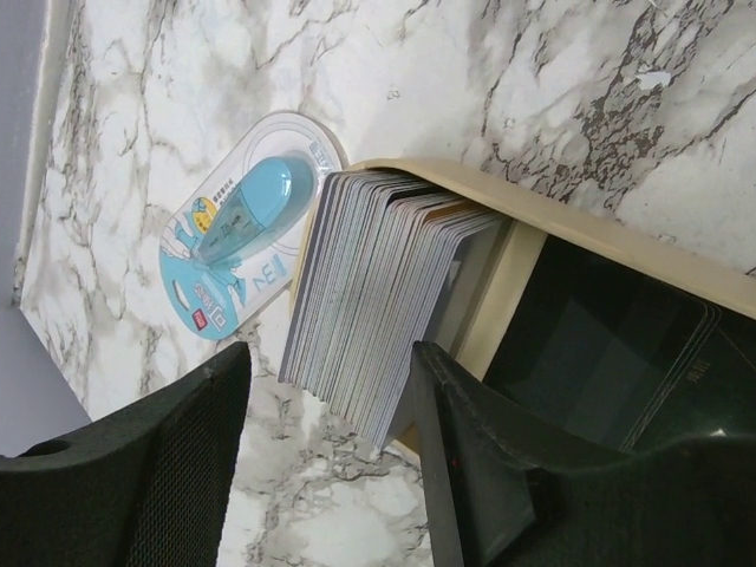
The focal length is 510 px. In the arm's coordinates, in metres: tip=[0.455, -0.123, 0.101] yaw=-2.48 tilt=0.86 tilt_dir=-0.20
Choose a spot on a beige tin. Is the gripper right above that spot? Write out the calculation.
Beige tin: pixel (606, 242)
Spot straight below the gripper: (378, 330)
Gap right in the picture ~ 0.062 m
Gap up in the picture ~ 0.034 m
Picture right, in the arm's axes = (cos(yaw), sin(yaw)) = (cos(-2.48), sin(-2.48)) = (-0.789, -0.614)
Picture up, in the arm's axes = (-sin(yaw), cos(yaw)) = (0.614, -0.789)
Move = gap right * picture right + gap up * picture up = 0.062 * (-0.789, -0.614) + 0.034 * (0.614, -0.789) = (-0.028, -0.065) m
Goal = tip + move = (0.455, -0.123) + (-0.028, -0.065) = (0.427, -0.188) m
Length of the move = sqrt((-0.028)**2 + (-0.065)**2) = 0.071 m
Lined up (within 0.02 m)? 0.071 >= 0.02, so no
